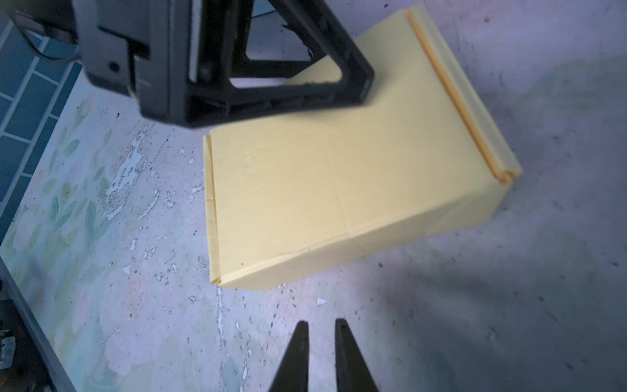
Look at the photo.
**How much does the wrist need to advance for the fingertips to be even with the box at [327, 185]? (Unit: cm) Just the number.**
4.0

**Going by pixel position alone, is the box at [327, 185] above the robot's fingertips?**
yes

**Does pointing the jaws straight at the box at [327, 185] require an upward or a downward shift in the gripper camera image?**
up

